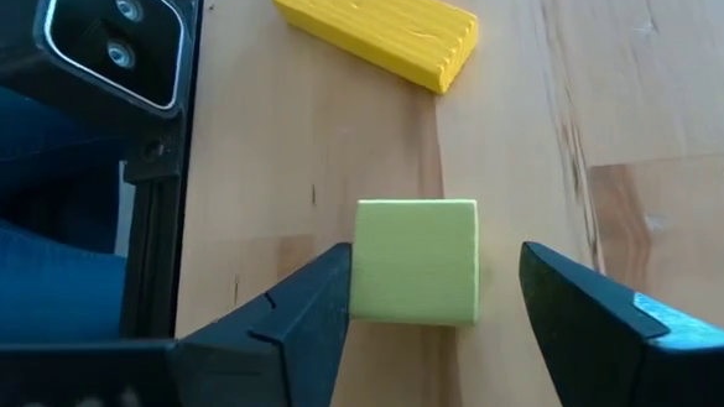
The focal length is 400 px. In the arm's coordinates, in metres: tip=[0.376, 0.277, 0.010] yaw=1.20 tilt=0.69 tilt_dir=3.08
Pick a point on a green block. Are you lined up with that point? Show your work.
Green block: at (415, 261)
Where the gripper would land, going straight down: (443, 259)
Error right in the picture: about -0.005 m
Error up in the picture: about -0.002 m
Picture right, in the arm's axes = (cos(yaw), sin(yaw)) = (cos(1.20), sin(1.20)) = (0.362, 0.932)
Picture up, in the arm's axes = (-sin(yaw), cos(yaw)) = (-0.932, 0.362)
Move = error right * picture right + error up * picture up = -0.005 * (0.362, 0.932) + (-0.002) * (-0.932, 0.362) = (0.000, -0.005) m
Goal = tip + move = (0.376, 0.277) + (0.000, -0.005) = (0.376, 0.272) m
Distance to move = sqrt(0.000^2 + (-0.005)^2) = 0.005 m
Lined up (within 0.02 m)? 0.005 < 0.02, so yes
